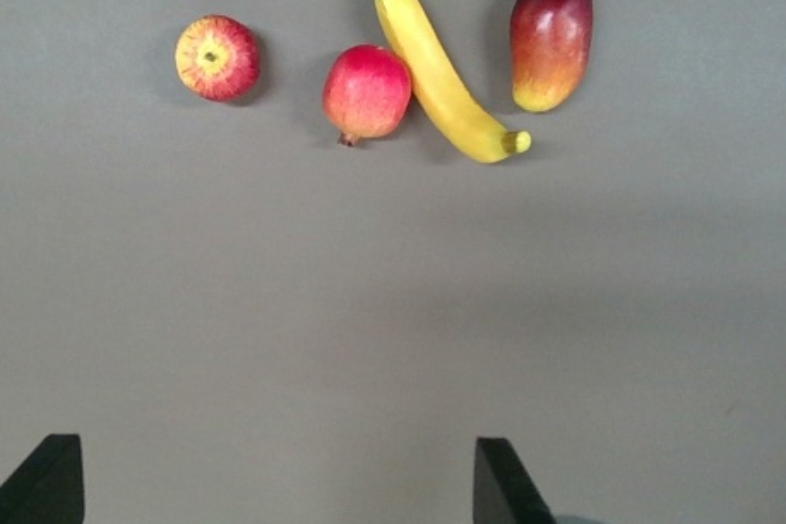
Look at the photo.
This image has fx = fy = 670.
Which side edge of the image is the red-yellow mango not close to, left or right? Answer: left
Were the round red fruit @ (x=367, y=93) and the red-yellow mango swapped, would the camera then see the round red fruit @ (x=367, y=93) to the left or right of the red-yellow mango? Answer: right
